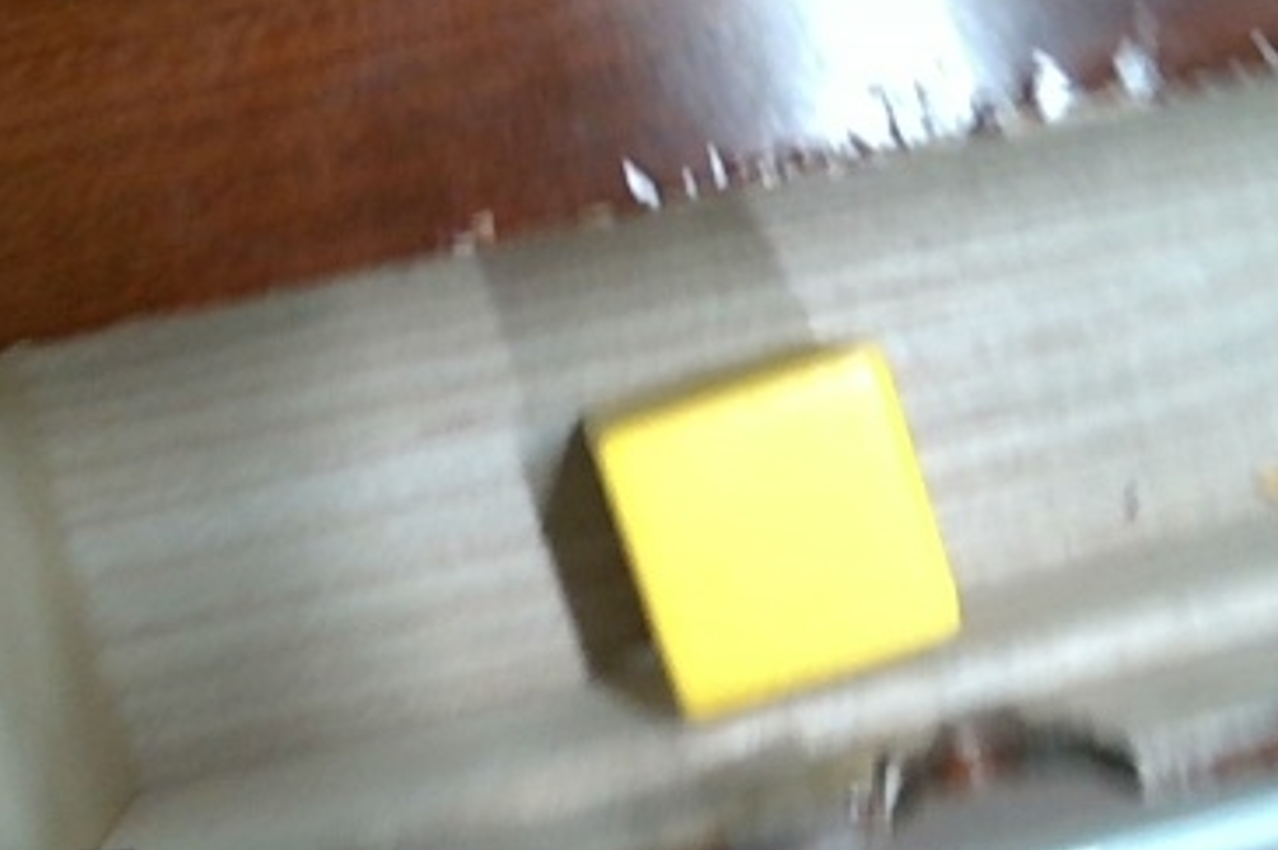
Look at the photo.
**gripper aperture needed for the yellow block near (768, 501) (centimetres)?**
I'd put it at 5 cm.

